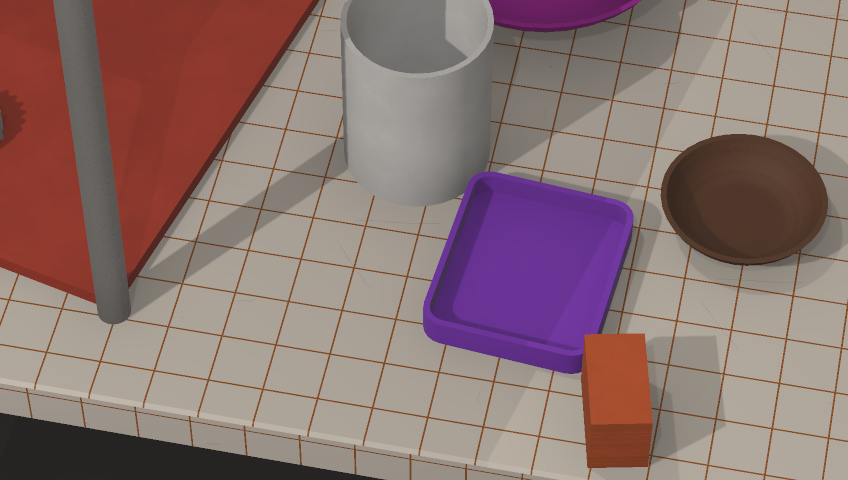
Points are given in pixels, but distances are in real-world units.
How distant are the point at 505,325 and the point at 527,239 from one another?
56 millimetres

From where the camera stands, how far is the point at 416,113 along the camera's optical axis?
143.2 centimetres

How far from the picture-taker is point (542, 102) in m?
1.53

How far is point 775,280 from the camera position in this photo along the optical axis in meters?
1.46

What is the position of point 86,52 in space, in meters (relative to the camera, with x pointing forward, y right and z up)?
(1.285, -0.150, 0.083)

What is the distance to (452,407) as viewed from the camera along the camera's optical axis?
4.630ft

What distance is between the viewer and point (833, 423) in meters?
1.41

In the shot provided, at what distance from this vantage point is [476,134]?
4.813 ft

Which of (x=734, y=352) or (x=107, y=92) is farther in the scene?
(x=107, y=92)

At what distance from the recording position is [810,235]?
57.19 inches

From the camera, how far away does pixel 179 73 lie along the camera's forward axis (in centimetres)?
153.4

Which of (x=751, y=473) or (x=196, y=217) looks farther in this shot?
(x=196, y=217)

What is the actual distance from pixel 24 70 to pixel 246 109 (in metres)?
0.12

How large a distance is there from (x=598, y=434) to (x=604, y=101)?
0.23m

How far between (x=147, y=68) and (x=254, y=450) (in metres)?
0.23

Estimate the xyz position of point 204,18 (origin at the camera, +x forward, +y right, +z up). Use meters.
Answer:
(1.559, -0.118, 0.119)
